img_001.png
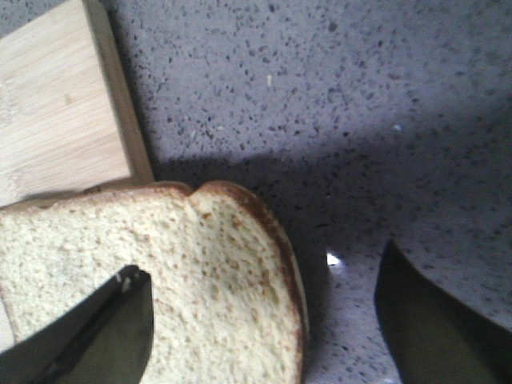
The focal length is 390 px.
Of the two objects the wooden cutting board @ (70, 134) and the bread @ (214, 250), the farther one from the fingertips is the wooden cutting board.
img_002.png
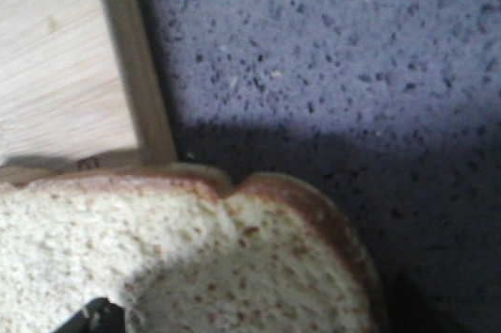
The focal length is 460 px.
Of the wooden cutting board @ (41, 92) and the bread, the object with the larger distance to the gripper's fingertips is the wooden cutting board.
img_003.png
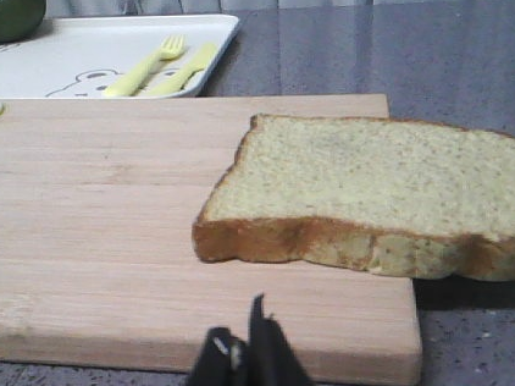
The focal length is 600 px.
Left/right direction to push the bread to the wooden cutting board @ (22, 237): left.
